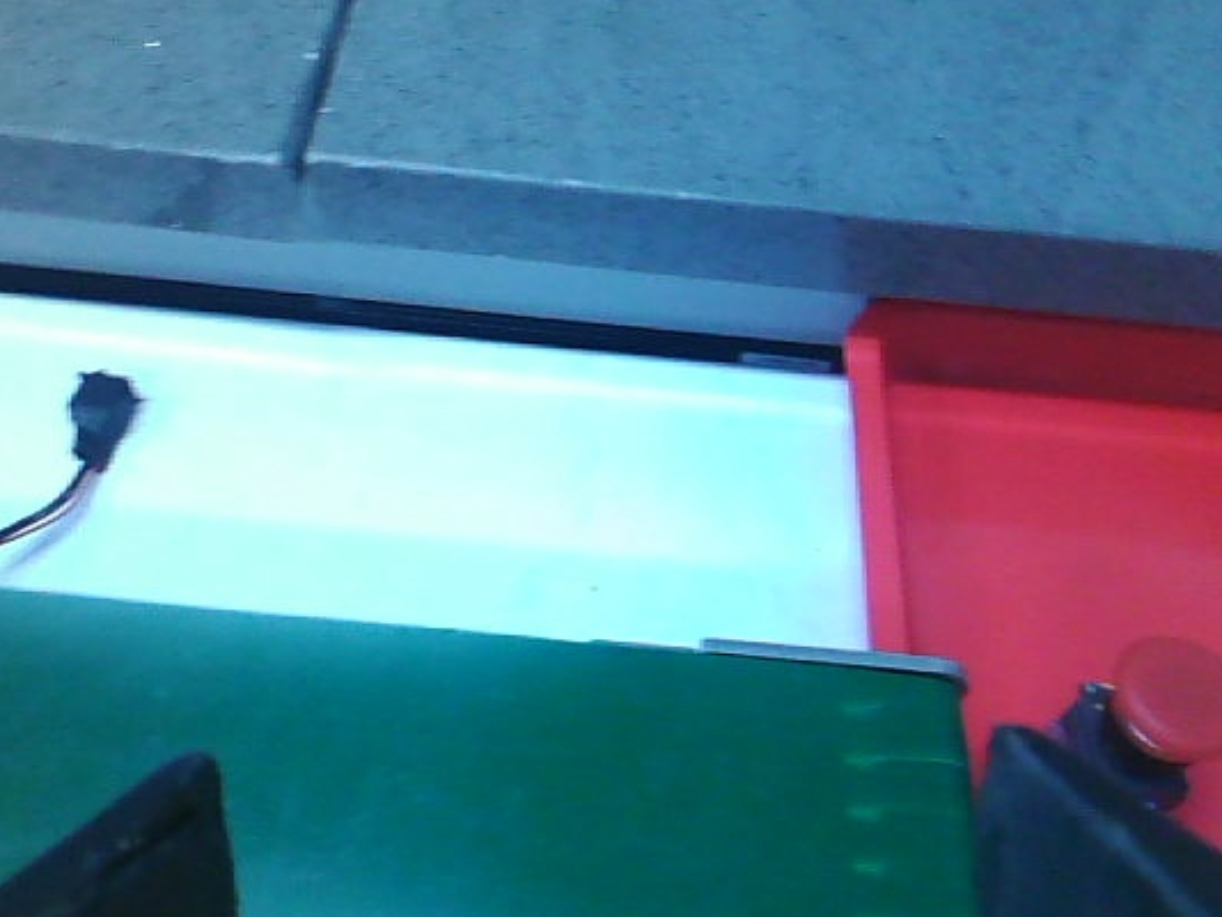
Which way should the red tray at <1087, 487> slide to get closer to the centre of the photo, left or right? left
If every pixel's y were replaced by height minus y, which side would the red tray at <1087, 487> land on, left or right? right
